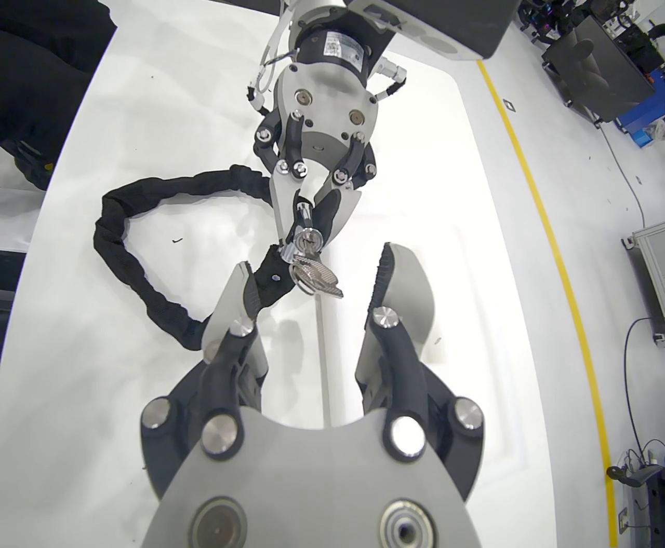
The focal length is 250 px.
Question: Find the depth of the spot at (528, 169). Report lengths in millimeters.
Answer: That's 1635 mm.

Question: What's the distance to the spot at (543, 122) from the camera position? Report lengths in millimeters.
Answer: The depth is 1989 mm.

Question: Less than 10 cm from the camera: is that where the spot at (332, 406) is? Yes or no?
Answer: No.

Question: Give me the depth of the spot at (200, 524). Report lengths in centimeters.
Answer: 4.2 cm or so.

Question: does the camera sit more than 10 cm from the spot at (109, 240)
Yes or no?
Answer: Yes.

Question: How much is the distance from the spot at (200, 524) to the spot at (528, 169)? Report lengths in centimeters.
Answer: Close to 227.8 cm.

